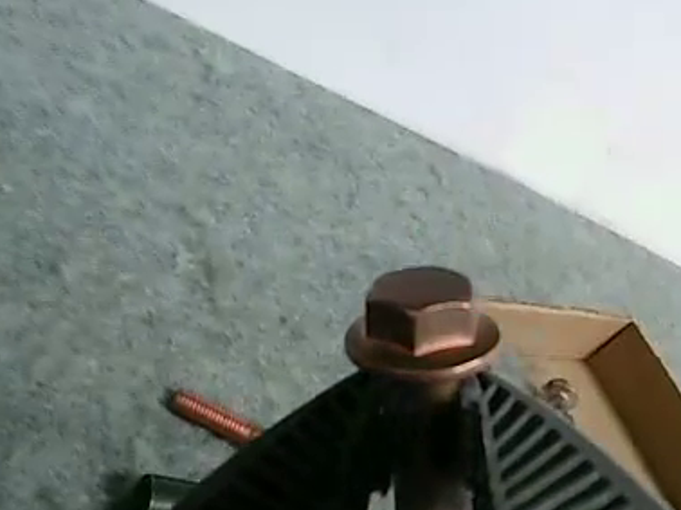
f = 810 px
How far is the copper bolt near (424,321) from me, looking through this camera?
roughly 4.0 inches
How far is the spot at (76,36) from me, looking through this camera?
roughly 15.8 inches
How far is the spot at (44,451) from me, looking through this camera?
roughly 9.9 inches
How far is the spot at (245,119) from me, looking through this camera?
roughly 17.2 inches
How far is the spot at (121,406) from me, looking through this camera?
roughly 10.9 inches
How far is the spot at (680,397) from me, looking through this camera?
roughly 16.9 inches
